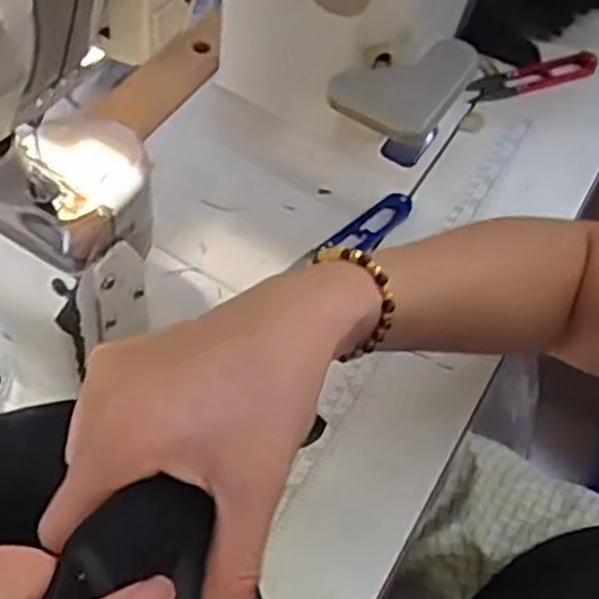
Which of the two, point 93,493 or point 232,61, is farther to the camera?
point 232,61

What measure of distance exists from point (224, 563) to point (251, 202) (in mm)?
335

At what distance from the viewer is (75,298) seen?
1.116 ft

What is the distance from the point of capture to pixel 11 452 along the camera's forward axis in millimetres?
310

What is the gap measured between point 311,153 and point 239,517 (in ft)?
1.201

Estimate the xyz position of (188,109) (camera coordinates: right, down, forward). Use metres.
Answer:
(-0.082, -0.141, 0.599)

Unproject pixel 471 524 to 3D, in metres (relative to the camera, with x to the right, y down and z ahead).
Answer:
(0.128, 0.168, 0.600)

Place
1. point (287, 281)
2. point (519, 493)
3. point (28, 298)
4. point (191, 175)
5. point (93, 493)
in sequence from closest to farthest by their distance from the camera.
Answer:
point (93, 493) < point (287, 281) < point (28, 298) < point (191, 175) < point (519, 493)

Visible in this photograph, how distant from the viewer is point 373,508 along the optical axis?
0.467 meters

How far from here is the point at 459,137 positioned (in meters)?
0.598

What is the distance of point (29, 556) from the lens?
0.223 meters

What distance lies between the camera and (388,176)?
22.72 inches

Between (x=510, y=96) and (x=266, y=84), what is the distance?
195 mm

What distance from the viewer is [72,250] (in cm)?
33.0

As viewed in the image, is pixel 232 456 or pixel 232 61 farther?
pixel 232 61

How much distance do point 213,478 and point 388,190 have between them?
0.350m

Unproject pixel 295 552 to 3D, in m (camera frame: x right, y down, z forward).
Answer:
(-0.002, 0.143, 0.461)

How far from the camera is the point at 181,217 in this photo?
53.2 cm

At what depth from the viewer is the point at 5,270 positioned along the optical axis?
1.144ft

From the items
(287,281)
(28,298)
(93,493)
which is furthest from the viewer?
(28,298)

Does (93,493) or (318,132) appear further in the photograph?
(318,132)

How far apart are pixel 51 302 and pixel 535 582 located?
42.3 centimetres

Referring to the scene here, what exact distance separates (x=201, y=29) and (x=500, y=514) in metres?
0.438
